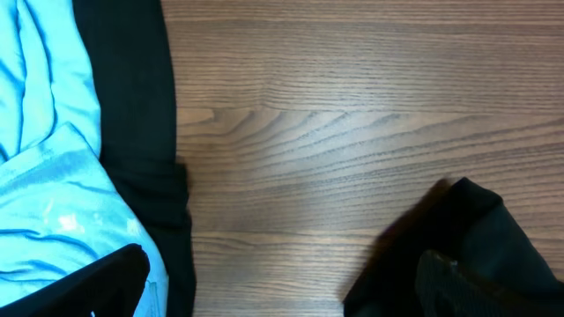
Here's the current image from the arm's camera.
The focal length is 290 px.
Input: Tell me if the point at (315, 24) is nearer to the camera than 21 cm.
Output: no
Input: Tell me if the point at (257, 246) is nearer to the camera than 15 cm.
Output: no
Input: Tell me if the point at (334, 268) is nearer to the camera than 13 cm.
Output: no
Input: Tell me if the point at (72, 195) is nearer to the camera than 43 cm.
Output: yes
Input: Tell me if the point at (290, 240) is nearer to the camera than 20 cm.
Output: no
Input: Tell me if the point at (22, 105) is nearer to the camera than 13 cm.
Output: no
